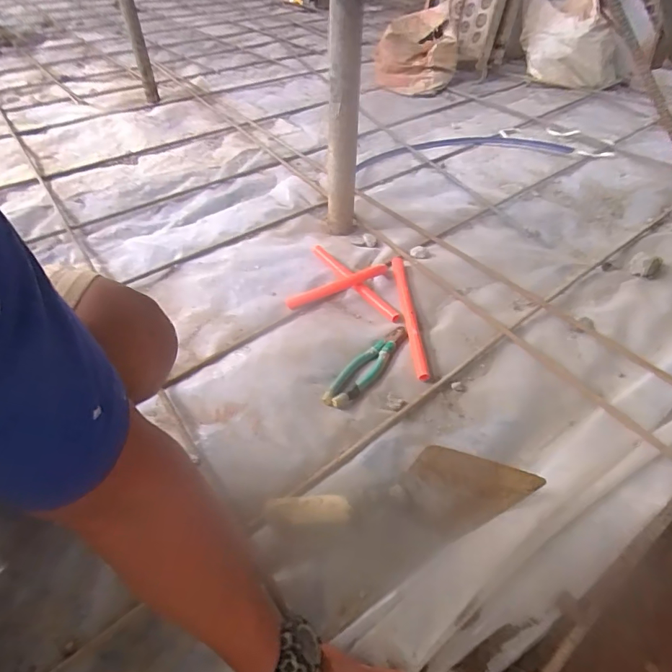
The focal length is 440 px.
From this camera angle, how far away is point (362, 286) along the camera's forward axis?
89.1 centimetres

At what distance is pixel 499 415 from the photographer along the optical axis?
0.689 meters

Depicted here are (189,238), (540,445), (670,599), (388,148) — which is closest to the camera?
(670,599)

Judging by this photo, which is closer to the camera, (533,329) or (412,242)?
(533,329)

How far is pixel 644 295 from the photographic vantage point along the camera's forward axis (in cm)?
89.2

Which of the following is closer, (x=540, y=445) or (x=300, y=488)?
(x=300, y=488)

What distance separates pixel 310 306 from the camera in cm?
87.9

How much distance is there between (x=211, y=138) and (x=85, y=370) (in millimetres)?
1492

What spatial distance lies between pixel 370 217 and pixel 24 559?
976 mm

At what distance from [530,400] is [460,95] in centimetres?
163.3

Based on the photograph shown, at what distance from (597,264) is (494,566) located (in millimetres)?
765

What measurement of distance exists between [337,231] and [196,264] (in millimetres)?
344

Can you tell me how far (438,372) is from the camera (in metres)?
0.743

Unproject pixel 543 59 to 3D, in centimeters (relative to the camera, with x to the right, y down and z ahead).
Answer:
(92.9, -123.9, 196.8)

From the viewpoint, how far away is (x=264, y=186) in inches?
49.12

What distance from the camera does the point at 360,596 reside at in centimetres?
50.5

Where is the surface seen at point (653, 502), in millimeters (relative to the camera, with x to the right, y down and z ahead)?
(401, 211, 555)

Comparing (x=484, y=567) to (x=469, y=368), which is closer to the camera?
(x=484, y=567)

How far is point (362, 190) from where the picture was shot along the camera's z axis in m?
1.228

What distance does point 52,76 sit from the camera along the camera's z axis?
203.9 centimetres

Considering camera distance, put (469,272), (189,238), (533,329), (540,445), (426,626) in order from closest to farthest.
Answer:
(426,626), (540,445), (533,329), (469,272), (189,238)

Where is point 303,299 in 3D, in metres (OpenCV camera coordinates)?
(-0.066, -0.073, 0.884)

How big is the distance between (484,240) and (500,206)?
0.195m
